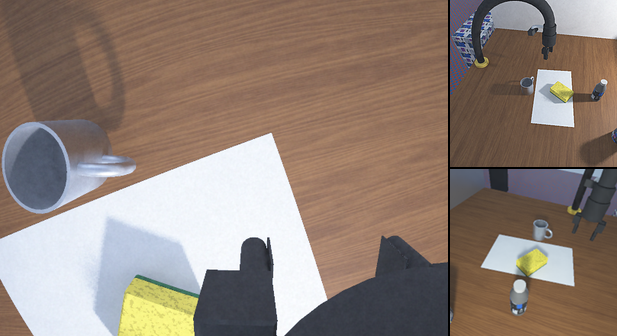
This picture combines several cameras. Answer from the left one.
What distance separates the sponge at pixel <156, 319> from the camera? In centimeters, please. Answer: Approximately 26.8 centimeters
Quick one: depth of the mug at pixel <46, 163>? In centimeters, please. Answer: Approximately 27.2 centimeters
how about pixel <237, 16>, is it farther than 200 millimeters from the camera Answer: Yes
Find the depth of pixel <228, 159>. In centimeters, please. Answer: Approximately 27.5 centimeters
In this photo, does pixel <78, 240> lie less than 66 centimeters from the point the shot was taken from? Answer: Yes
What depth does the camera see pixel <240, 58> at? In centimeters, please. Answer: Approximately 26.1 centimeters
